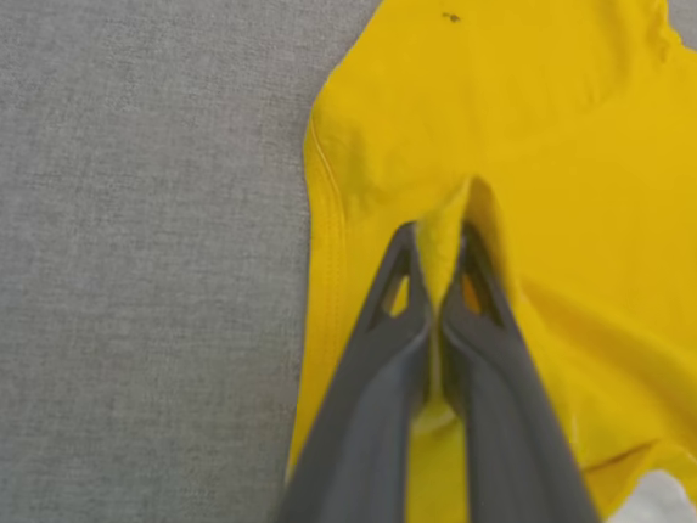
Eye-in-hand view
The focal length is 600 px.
Prompt: Depth reading at pixel column 651, row 462?
Response: Approximately 6.9 inches

Prompt: Depth reading at pixel column 606, row 67?
Response: Approximately 9.8 inches

Prompt: Depth reading at pixel column 208, row 348?
Response: Approximately 7.4 inches

Prompt: Depth reading at pixel column 482, row 50?
Response: Approximately 9.4 inches

Prompt: Depth reading at pixel column 21, row 483?
Response: Approximately 6.8 inches

Prompt: Depth reading at pixel column 26, row 15?
Response: Approximately 8.5 inches

